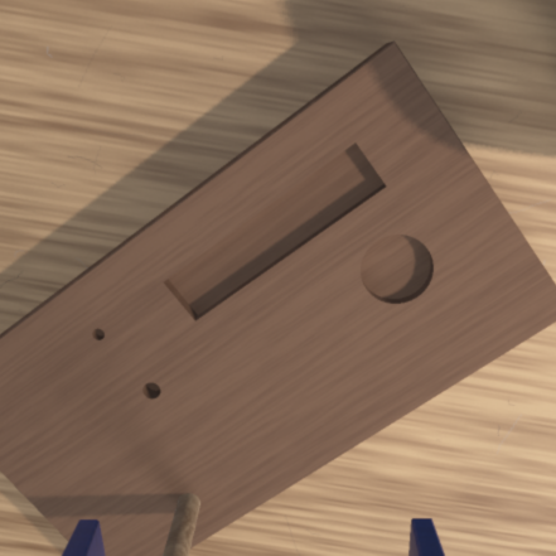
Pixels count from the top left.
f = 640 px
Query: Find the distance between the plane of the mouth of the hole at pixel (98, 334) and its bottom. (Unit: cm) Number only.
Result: 0.4
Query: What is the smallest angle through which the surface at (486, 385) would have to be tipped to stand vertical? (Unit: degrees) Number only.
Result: 90
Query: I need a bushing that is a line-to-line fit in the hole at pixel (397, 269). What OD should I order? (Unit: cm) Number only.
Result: 2.6
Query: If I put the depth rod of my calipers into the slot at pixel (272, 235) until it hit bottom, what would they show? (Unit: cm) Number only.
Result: 0.6
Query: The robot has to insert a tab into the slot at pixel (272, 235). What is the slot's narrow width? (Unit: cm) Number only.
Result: 1.9
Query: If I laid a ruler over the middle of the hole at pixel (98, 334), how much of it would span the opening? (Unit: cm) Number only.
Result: 0.5
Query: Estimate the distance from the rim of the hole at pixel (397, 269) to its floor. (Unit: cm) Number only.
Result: 0.5
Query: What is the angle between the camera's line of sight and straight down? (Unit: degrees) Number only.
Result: 18
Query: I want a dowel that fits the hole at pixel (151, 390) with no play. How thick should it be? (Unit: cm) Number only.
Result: 0.7
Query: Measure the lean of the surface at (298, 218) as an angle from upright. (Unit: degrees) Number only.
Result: 90
